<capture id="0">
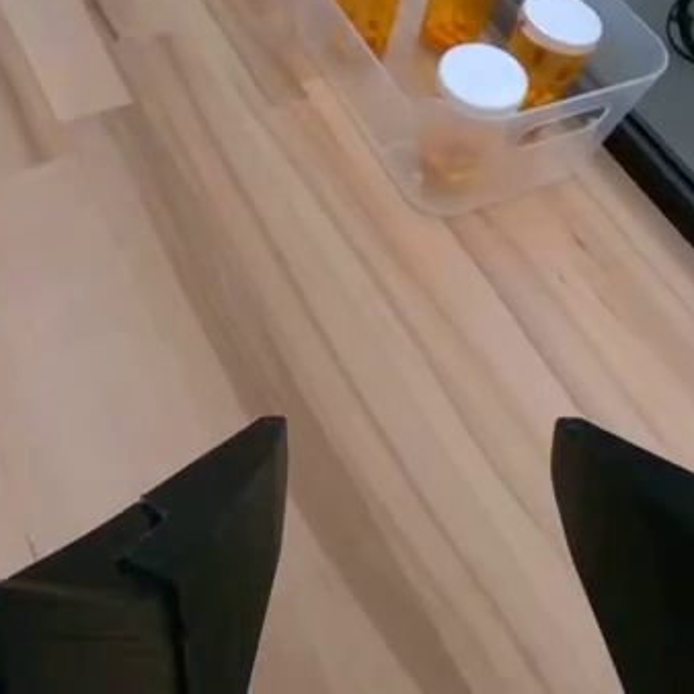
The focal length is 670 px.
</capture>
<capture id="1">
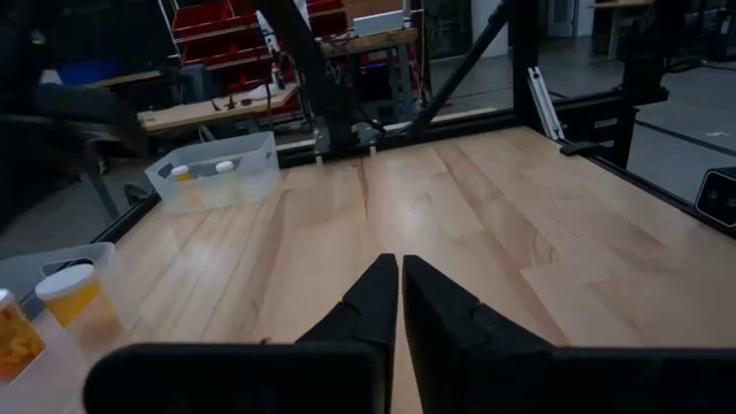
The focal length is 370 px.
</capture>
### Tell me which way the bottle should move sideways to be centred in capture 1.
right

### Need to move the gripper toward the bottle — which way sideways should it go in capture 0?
right

